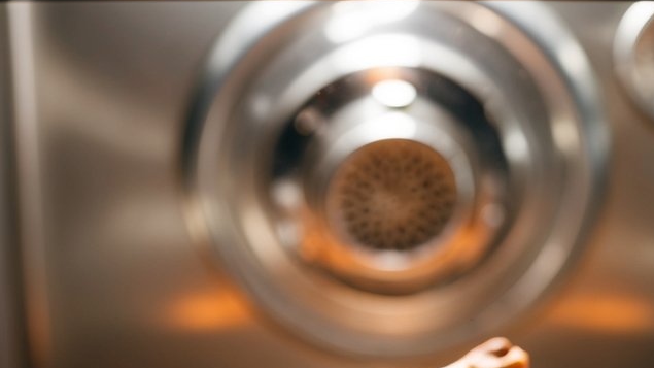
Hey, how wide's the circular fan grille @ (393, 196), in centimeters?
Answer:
around 6.5 cm
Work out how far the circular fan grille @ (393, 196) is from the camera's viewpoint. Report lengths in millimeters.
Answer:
around 1122 mm
